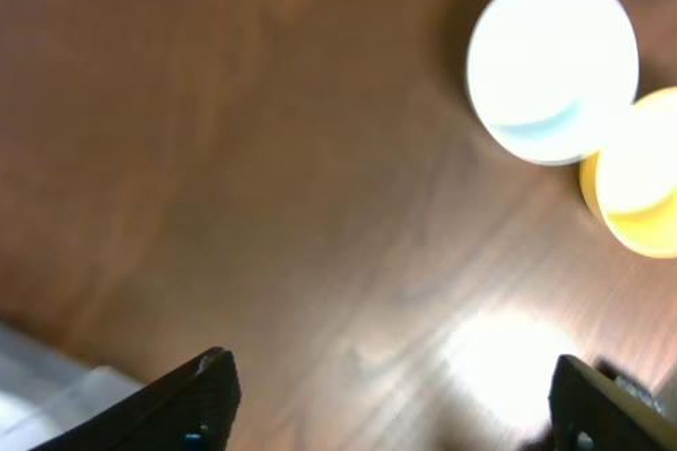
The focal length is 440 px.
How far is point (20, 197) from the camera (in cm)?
31.0
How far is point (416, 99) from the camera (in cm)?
32.7
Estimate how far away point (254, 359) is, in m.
0.353
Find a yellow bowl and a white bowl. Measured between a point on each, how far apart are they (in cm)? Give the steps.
Yellow bowl: at (664, 177), depth ≈ 36.2 cm
White bowl: at (552, 54), depth ≈ 32.8 cm
Offset across the image ≈ 13.8 cm
Depth offset = 36.2 - 32.8 = 3.4 cm
Total distance = √(offset across the image² + depth offset²) = √(13.8² + 3.4²) = 14.2 cm
